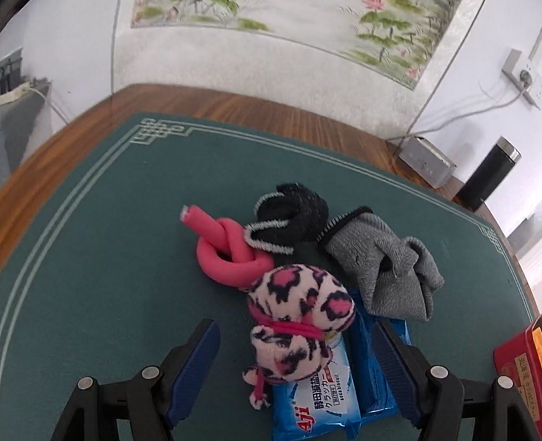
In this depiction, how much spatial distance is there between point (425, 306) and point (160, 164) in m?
0.286

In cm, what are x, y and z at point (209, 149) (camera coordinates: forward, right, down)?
(29.1, -7.6, -8.8)

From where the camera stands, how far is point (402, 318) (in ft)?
0.470

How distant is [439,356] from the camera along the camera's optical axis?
0.527 ft

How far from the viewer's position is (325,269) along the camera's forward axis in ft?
0.664

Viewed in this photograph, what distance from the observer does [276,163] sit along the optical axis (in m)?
0.301

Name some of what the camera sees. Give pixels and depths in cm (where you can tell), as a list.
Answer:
- tin (521, 371)
- green mat (90, 295): 13.6 cm
- cracker pack (316, 400): 10.4 cm

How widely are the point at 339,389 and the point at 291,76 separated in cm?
52.5

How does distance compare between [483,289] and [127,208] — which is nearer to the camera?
[127,208]

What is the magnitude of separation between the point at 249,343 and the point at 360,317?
3.10 inches

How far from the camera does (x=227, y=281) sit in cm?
15.6

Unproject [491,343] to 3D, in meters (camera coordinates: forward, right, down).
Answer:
(0.180, 0.263, 0.138)

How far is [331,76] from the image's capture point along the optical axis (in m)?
0.447

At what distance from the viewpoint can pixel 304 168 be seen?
31.0 centimetres

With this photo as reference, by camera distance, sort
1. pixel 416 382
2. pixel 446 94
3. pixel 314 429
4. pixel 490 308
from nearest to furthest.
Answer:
pixel 416 382 < pixel 314 429 < pixel 490 308 < pixel 446 94

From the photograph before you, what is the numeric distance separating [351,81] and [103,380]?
0.585m

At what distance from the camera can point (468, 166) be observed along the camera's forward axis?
52.4 centimetres

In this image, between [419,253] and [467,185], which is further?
[467,185]
